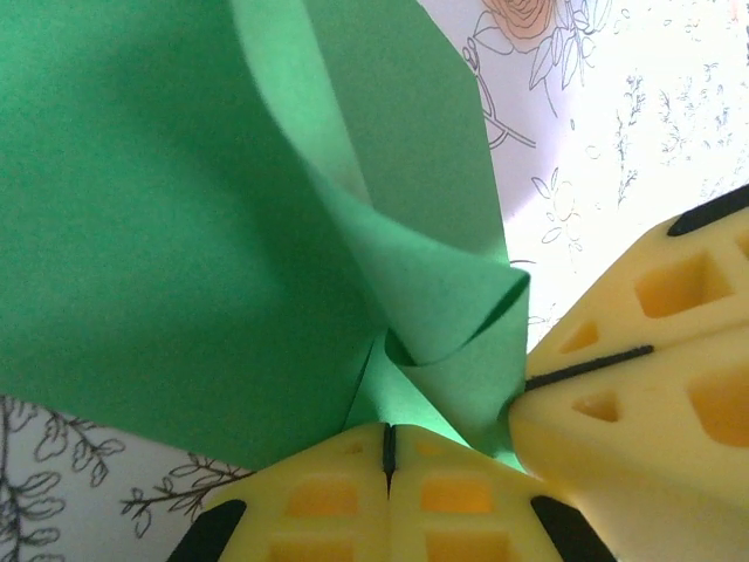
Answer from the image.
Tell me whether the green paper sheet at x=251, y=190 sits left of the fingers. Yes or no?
yes
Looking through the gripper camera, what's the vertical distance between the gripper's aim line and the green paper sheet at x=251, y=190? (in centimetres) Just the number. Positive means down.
-5.3
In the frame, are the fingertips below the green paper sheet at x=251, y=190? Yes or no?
yes
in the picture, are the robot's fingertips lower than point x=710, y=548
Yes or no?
no
